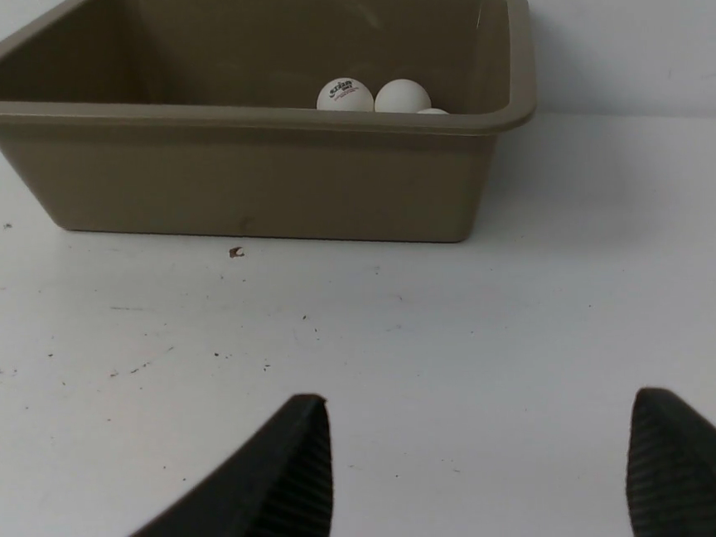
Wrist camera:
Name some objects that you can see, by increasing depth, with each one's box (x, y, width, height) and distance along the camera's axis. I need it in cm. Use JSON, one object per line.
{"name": "white ping pong ball", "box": [317, 78, 58, 34], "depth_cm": 50.6}
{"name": "white ping pong ball", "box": [375, 79, 57, 34], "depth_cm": 50.6}

